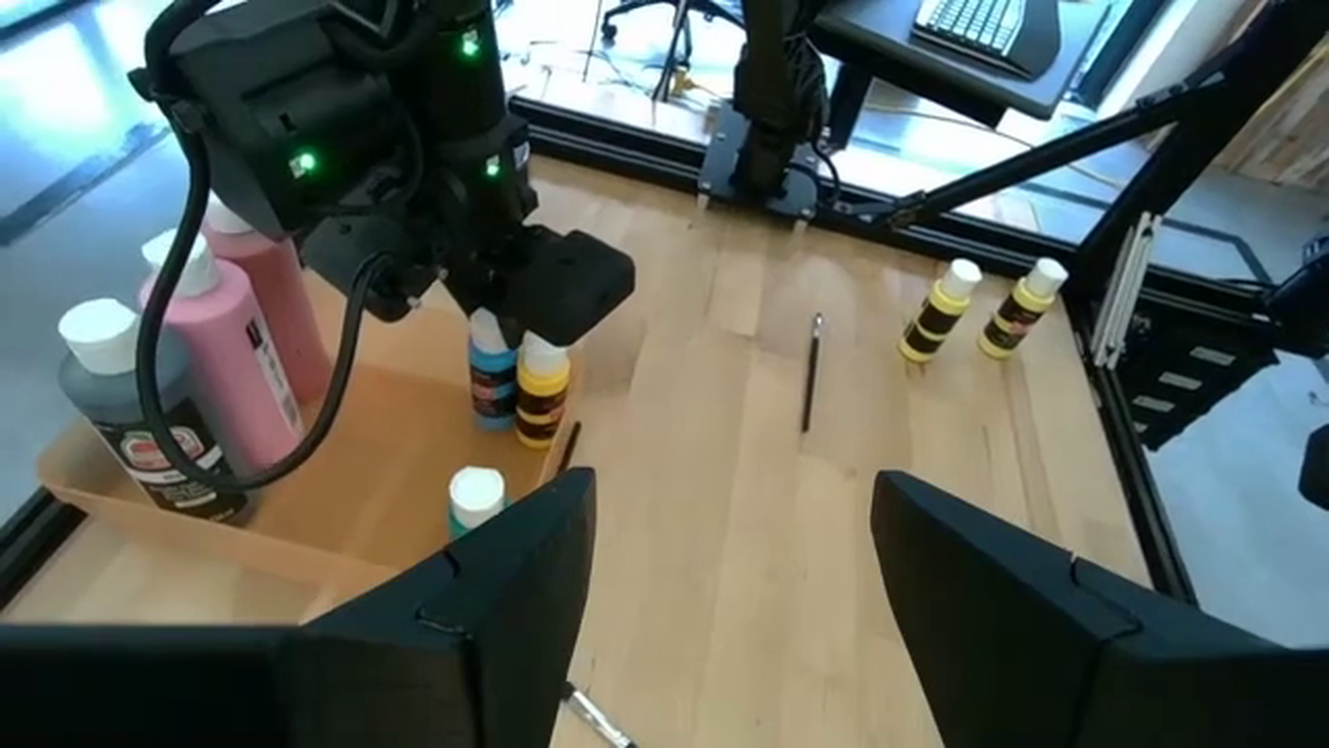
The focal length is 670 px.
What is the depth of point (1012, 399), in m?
0.61
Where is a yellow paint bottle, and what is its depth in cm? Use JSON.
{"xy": [952, 289], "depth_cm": 55.6}
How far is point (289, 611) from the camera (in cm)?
38.3
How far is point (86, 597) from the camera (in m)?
0.37
